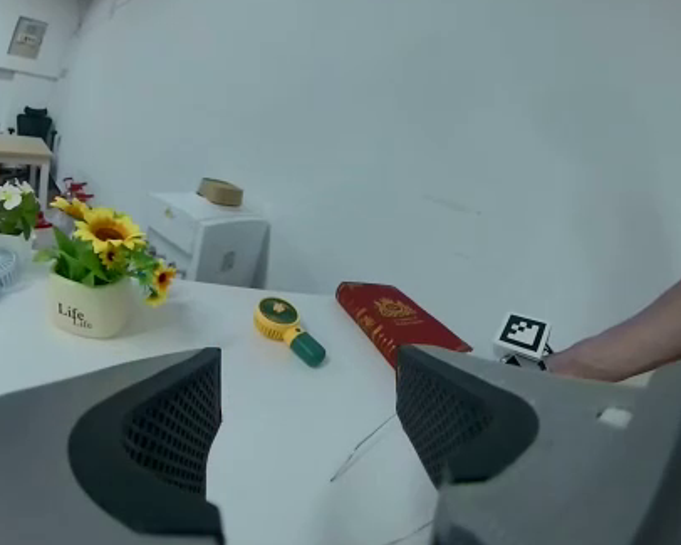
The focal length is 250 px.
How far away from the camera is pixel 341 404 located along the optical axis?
1.146 ft

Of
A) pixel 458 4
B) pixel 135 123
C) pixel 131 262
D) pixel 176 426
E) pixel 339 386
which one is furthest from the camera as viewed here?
pixel 135 123

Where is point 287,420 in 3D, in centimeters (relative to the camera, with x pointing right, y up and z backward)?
(-6.1, -18.5, -29.8)

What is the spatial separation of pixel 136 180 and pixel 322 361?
153.2 centimetres

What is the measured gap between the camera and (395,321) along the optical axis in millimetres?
532

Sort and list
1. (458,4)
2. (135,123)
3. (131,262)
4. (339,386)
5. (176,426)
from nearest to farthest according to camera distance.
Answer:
(176,426) → (131,262) → (339,386) → (458,4) → (135,123)

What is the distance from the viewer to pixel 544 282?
0.587 m

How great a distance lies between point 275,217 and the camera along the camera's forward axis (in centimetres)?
83.8

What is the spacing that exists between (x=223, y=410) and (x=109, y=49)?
2.954 m

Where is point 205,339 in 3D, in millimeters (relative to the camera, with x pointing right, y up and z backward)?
(-204, -110, -361)

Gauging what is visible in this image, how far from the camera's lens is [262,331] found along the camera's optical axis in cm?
41.1

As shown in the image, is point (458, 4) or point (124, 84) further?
point (124, 84)

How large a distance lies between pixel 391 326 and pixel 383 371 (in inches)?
3.87

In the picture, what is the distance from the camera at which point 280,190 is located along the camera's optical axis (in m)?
0.808

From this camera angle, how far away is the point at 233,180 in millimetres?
872

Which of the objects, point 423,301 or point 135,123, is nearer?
point 423,301

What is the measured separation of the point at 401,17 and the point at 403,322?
2.834ft

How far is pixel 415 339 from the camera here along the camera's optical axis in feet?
1.585

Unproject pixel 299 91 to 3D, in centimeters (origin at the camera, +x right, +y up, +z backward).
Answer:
(-13.0, 60.4, -70.2)

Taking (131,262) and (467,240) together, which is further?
(467,240)

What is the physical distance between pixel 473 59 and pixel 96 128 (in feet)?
8.687

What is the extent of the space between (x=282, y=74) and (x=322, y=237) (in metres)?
0.608

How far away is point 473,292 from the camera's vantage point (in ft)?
2.172
